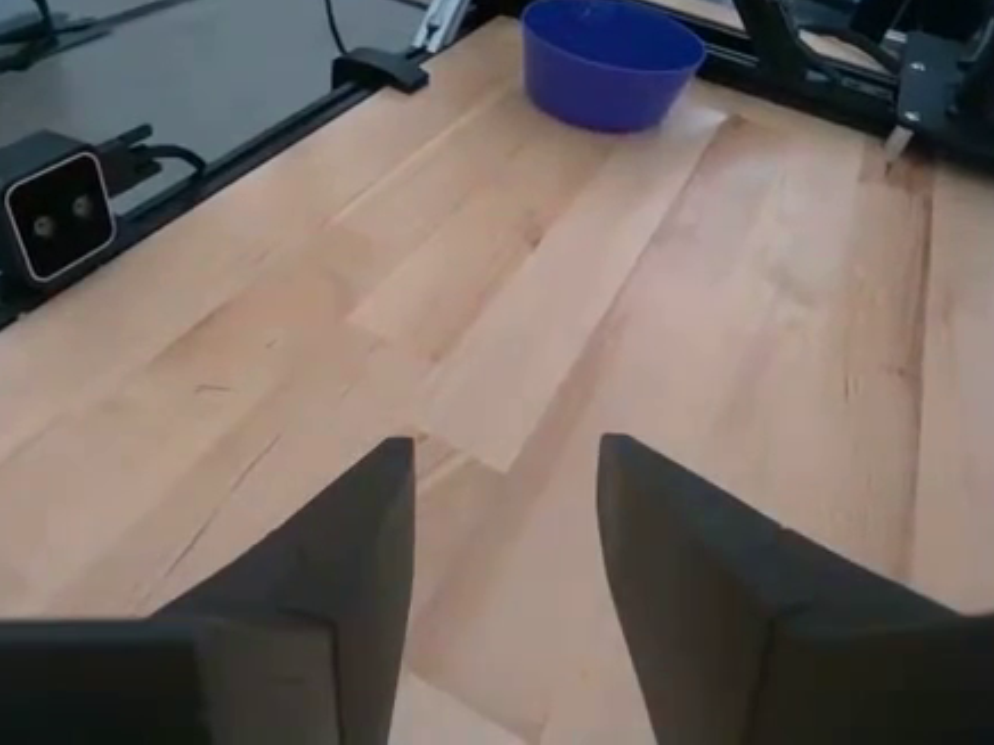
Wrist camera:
the blue mini bowl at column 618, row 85 lateral position vs fingertips ... Right by 9.5 centimetres.
Hand cam up/down from the gripper's centerline for the blue mini bowl ... Up.
the blue mini bowl forward separation from the gripper tips along the tool axis ... 37.6 centimetres.
